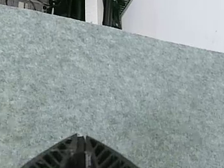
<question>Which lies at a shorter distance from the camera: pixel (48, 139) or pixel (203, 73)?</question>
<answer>Pixel (48, 139)</answer>
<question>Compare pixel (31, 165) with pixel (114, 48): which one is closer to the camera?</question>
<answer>Pixel (31, 165)</answer>
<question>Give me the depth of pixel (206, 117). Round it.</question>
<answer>38 cm</answer>
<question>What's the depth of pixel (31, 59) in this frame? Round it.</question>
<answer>34 cm</answer>
